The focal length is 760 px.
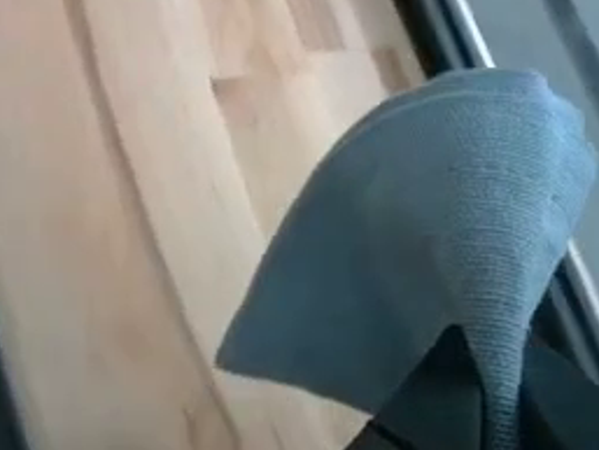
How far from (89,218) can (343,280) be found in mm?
154

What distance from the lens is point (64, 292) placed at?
9.99 inches

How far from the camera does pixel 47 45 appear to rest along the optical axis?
0.290 meters

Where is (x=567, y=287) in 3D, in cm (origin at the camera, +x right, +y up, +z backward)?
(11.2, -2.6, -30.2)

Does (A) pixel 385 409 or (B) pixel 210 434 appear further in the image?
(B) pixel 210 434

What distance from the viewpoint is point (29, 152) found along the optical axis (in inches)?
10.64

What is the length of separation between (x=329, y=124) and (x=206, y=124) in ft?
0.164

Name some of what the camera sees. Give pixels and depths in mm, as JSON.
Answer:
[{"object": "table", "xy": [134, 129], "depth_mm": 285}, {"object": "cloth", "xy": [437, 245], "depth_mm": 104}]

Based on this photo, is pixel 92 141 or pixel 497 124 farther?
pixel 92 141

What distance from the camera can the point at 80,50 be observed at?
29.3 centimetres

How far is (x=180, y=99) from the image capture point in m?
0.297

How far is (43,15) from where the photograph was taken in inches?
11.62

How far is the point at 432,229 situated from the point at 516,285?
0.66 inches

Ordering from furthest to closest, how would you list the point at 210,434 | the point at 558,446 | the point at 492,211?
1. the point at 210,434
2. the point at 492,211
3. the point at 558,446

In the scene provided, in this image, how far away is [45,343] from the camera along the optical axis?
9.67 inches

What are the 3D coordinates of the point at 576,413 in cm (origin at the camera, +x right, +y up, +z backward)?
(2.8, -1.9, -7.3)

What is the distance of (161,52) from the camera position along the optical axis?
0.303m
